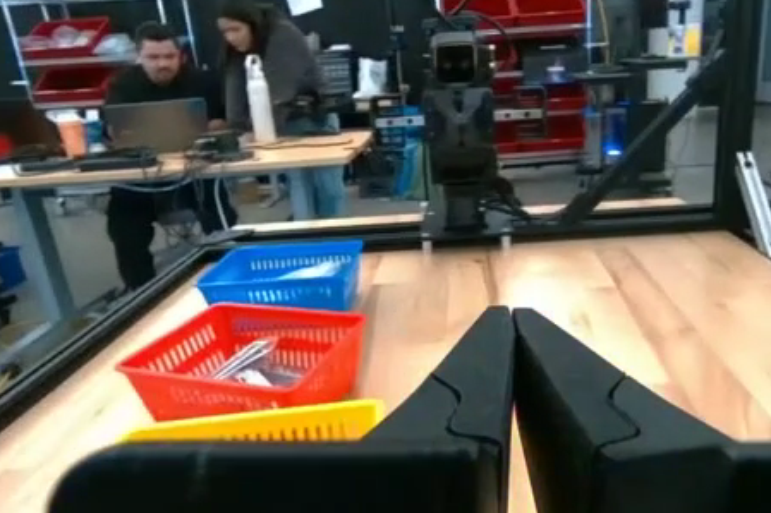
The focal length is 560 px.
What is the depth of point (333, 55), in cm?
394.0
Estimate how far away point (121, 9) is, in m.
3.933
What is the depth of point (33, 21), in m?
3.862
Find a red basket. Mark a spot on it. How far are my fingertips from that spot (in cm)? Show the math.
Where the fingertips would meet: at (514, 338), depth ≈ 11.0 cm
Red basket: at (191, 388), depth ≈ 37.9 cm
Ahead = object depth − fingertip depth = 37.9 − 11.0 = 26.9 cm
Right of the fingertips ≈ -19.6 cm
Down from the fingertips ≈ 8.2 cm
Total distance = √(ahead² + right² + down²) = √(26.9² + (-19.6)² + 8.2²) = 34.3 cm
